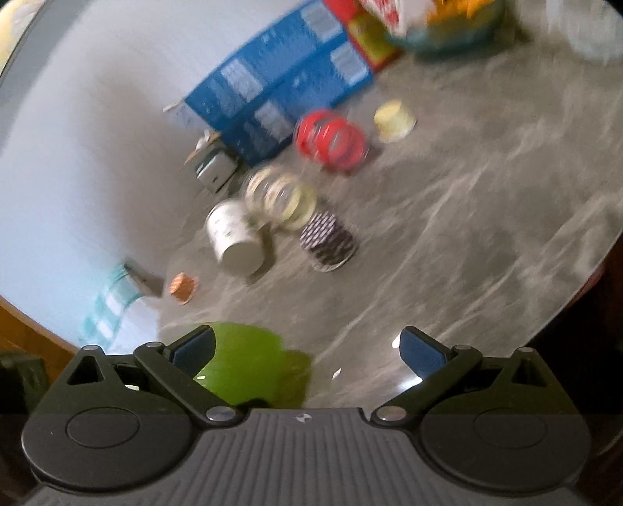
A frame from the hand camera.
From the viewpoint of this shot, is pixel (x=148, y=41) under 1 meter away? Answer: yes
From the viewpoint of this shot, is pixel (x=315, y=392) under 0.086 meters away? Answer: no
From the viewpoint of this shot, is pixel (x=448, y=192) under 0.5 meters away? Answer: yes
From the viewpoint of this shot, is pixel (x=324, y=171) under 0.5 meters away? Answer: yes
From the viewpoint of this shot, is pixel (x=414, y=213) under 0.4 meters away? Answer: yes
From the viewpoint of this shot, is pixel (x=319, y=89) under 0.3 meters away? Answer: no
